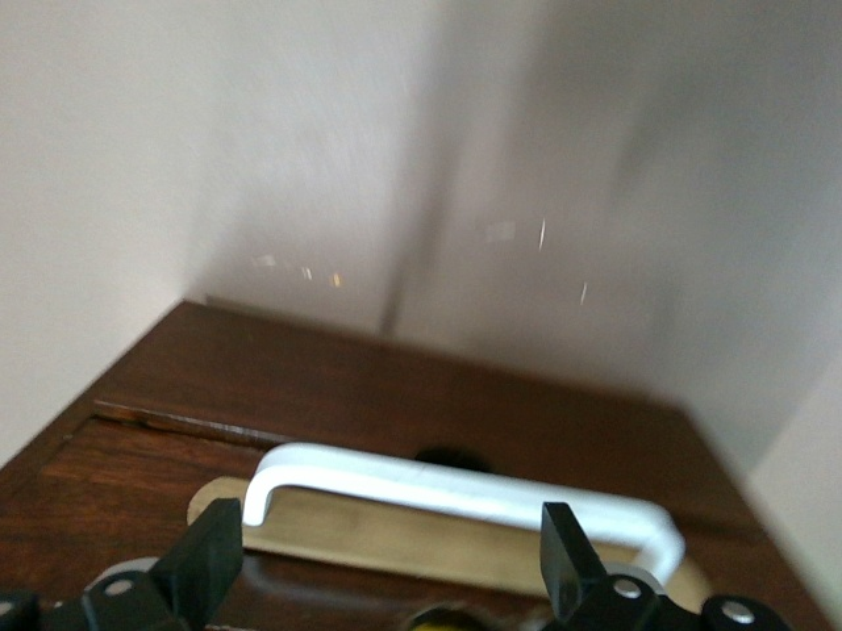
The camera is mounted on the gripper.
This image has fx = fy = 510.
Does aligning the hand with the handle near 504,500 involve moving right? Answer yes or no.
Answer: yes
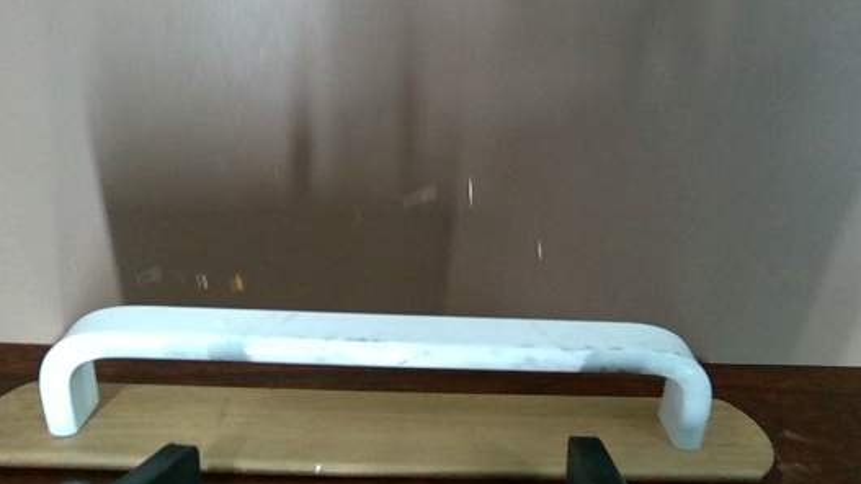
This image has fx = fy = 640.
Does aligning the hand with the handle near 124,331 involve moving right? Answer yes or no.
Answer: no
